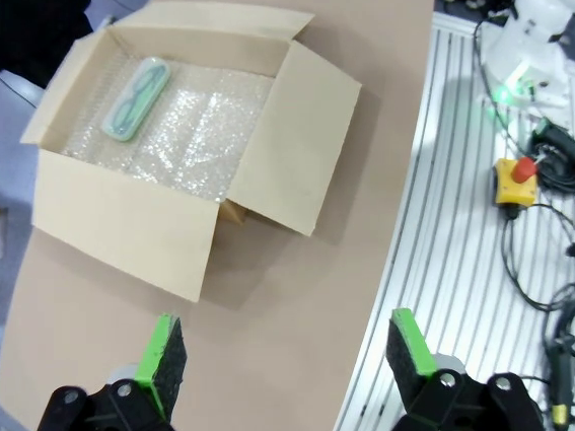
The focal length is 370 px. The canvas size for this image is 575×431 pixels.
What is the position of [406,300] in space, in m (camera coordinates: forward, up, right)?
(0.601, -0.147, 0.206)

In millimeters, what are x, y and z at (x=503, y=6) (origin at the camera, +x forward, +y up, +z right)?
(1580, 1183, 1227)

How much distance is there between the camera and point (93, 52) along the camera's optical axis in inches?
21.45

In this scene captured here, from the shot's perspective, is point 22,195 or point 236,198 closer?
point 236,198

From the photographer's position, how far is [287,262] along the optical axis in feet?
1.633

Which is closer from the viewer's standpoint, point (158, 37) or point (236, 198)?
point (236, 198)

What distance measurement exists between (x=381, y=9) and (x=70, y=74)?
587 mm

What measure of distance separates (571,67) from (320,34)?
2.290 ft

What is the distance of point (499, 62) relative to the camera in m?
0.657

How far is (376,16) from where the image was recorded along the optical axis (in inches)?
23.55

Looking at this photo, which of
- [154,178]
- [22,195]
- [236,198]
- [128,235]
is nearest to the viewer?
[236,198]

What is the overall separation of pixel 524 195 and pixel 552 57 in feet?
1.063

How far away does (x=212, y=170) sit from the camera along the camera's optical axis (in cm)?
53.0

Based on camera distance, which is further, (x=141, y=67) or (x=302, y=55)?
(x=141, y=67)

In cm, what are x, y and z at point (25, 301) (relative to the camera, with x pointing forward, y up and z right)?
(52.8, -15.4, -46.9)

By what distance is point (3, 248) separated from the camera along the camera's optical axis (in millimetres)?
1627

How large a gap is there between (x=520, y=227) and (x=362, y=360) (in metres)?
0.392

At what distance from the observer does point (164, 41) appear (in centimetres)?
55.9

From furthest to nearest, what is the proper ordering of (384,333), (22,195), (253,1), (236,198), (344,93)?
(22,195)
(253,1)
(384,333)
(344,93)
(236,198)

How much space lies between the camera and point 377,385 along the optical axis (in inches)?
22.30

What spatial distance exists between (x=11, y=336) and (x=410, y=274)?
74.0cm

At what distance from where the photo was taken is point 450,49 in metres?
0.739

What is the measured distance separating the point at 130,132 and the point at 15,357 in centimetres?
46.5
